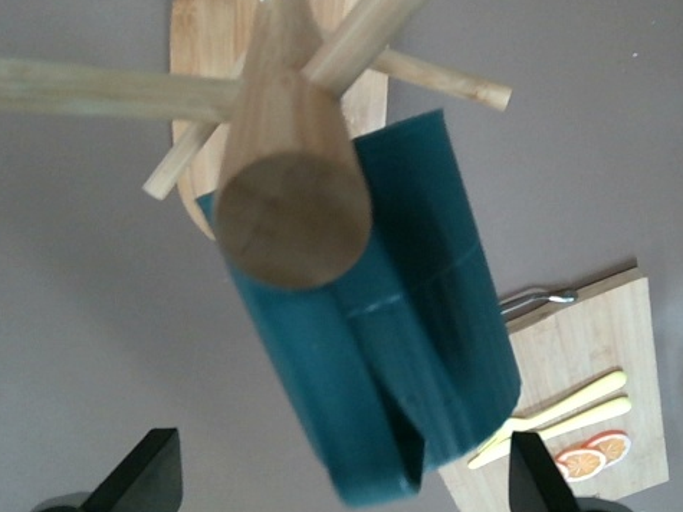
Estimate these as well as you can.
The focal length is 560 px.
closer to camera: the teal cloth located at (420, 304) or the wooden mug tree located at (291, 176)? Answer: The wooden mug tree
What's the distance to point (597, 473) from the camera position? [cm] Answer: 60.0 centimeters
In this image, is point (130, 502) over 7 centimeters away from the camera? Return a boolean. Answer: True
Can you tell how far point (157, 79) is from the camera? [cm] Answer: 10.3 centimeters
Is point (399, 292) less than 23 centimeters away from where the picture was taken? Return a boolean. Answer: True
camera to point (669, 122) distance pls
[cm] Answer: 39.8 centimeters
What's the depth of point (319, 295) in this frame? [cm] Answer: 11.6 centimeters
